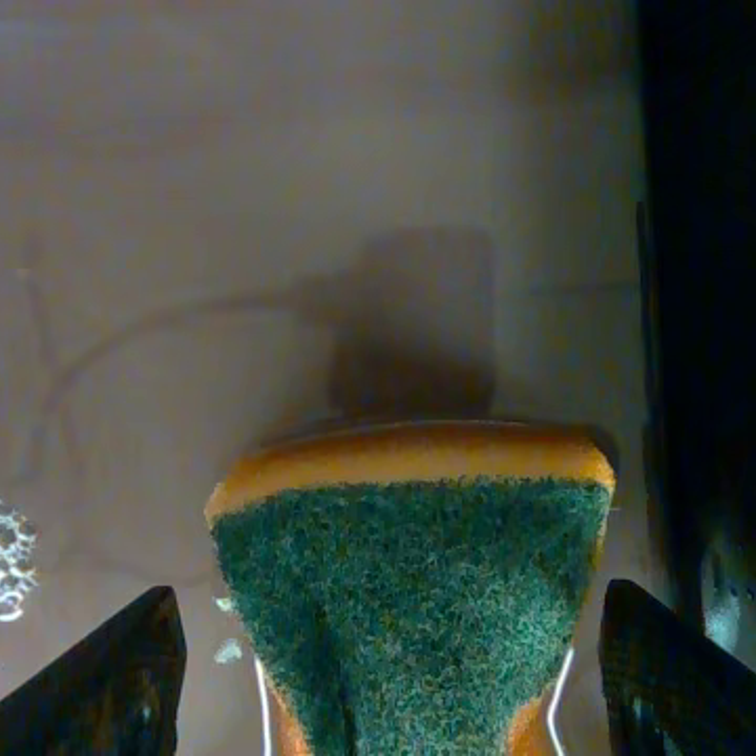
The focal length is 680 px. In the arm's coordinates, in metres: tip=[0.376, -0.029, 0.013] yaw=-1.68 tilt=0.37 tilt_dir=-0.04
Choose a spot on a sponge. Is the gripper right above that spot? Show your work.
Sponge: at (406, 534)
Where the gripper would land: (392, 620)
Error right in the image ≈ 0.001 m
Error up in the image ≈ 0.015 m
Image right, in the arm's axes = (cos(yaw), sin(yaw)) = (cos(-1.68), sin(-1.68)) = (-0.109, -0.994)
Image up, in the arm's axes = (-sin(yaw), cos(yaw)) = (0.994, -0.109)
Move = error right × image right + error up × image up = 0.001 × (-0.109, -0.994) + 0.015 × (0.994, -0.109) = (0.015, -0.003) m
New position = tip + move = (0.376, -0.029) + (0.015, -0.003) = (0.391, -0.032) m
Length of the move = √(0.015² + (-0.003)²) = 0.015 m
Lined up (within 0.02 m)? 0.015 < 0.02, so yes
